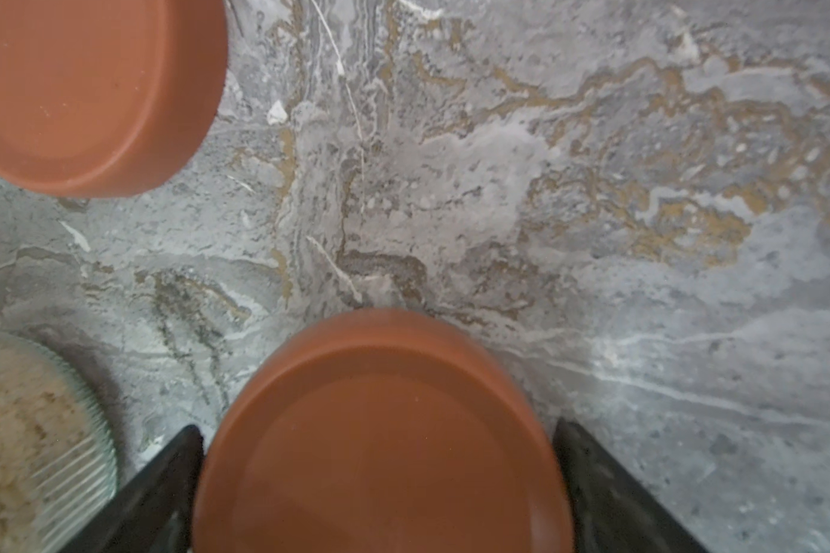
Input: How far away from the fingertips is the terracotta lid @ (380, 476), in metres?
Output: Right now, the terracotta lid @ (380, 476) is 0.016 metres from the gripper tips.
